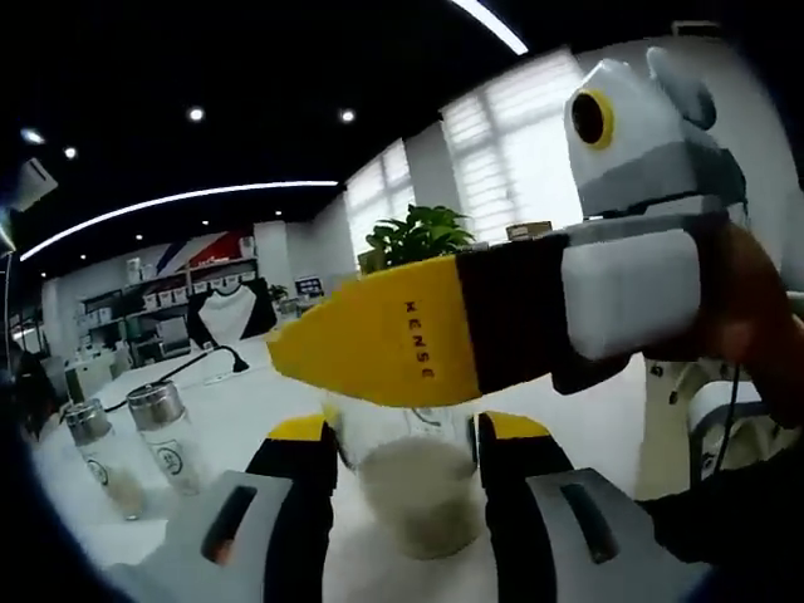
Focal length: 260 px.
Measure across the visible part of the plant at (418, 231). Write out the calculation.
Physical size ≈ 34.4 cm
Endpoints: (369, 243), (457, 223)
Size in pixels = √((457 − 369)² + (243 − 223)²) = 90 px
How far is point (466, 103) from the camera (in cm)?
223.6
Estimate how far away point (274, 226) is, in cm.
485.5
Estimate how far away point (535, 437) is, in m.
0.078
